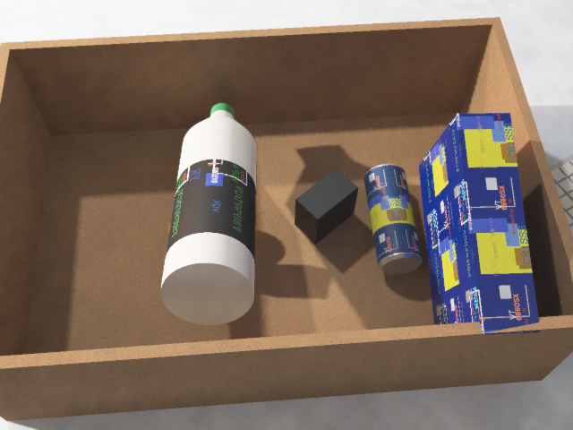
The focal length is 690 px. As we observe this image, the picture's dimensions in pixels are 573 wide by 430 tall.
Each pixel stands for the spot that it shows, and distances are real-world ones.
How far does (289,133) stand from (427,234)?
25.8 cm

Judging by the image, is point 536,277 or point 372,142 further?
point 372,142

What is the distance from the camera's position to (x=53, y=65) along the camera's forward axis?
2.732 feet

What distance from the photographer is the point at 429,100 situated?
37.26 inches

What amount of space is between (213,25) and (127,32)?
13.2 centimetres

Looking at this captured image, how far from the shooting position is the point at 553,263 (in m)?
0.702

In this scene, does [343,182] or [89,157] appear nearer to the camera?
[343,182]

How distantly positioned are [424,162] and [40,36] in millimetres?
627

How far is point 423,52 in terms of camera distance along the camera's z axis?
0.863m

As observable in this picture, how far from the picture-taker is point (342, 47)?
0.845 m

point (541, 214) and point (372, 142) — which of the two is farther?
point (372, 142)

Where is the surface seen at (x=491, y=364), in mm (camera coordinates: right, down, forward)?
(212, 155, 712)

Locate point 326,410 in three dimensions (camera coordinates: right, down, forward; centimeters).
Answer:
(4.4, 21.7, 76.1)

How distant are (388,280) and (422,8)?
0.483 metres

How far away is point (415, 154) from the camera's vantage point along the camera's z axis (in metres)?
0.936

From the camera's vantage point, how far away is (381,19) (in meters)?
1.072

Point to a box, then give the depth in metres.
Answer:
(477,227), 0.656 metres

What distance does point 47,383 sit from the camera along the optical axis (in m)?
0.655
